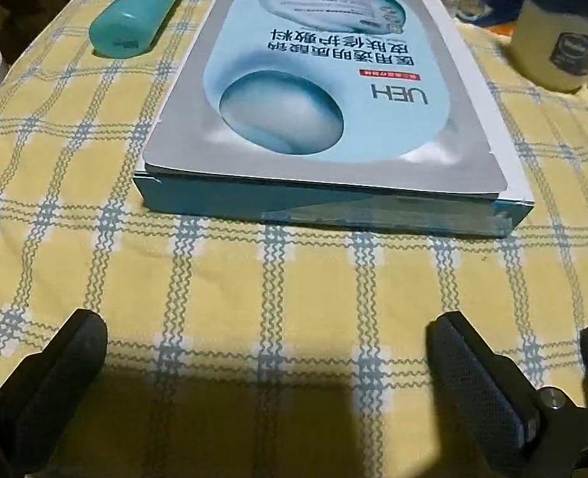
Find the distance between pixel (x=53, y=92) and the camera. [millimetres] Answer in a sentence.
It's about 164 millimetres away.
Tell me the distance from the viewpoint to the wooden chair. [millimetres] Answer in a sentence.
The camera can't see the wooden chair from here.
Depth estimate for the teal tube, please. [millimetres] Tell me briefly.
Close to 173 millimetres.
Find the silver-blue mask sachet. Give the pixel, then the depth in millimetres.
(x=321, y=82), 133 millimetres
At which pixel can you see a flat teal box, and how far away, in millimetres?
(x=334, y=208), 122 millimetres
